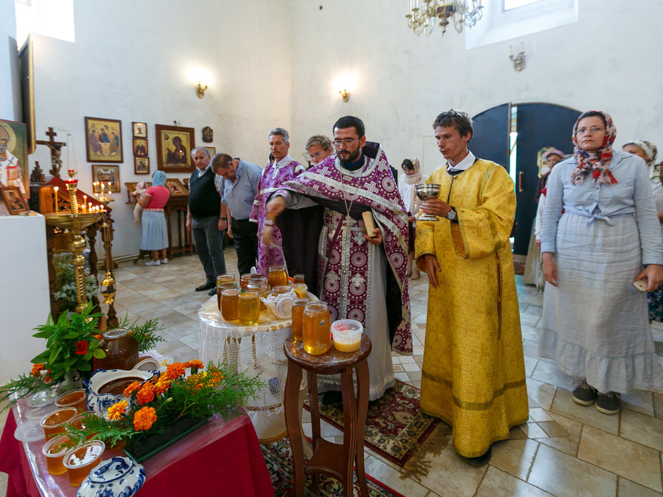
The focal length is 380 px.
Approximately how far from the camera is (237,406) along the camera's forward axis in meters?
1.47

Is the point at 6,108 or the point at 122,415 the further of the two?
the point at 6,108

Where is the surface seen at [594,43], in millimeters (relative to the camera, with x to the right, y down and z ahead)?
(3864, -3021, 5582)

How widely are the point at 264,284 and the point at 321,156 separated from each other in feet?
5.49

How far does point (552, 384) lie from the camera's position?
2.99 metres

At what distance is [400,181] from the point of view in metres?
7.59

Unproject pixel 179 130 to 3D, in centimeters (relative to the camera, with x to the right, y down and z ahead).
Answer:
(-326, -253, 801)

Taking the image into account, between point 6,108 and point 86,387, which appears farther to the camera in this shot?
point 6,108

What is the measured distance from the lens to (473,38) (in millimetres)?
6749

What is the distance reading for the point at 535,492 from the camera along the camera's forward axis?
192 cm

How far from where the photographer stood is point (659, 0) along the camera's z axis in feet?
16.4

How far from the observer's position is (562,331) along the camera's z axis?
2.79 meters

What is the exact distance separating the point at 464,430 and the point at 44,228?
3268mm

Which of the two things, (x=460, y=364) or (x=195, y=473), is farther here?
(x=460, y=364)

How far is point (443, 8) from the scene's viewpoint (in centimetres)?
484

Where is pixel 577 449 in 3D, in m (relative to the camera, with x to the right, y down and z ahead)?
(1.45, 1.19, 2.24)

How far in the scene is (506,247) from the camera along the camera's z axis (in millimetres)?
2131

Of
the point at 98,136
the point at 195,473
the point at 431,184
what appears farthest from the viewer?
the point at 98,136

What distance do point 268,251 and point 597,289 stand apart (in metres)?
2.46

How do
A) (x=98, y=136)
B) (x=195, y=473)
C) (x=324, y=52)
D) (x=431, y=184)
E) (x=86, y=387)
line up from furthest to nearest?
1. (x=324, y=52)
2. (x=98, y=136)
3. (x=431, y=184)
4. (x=86, y=387)
5. (x=195, y=473)

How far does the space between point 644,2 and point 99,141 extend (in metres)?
8.72

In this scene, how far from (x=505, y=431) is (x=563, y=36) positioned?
244 inches

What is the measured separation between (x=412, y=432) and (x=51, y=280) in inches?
137
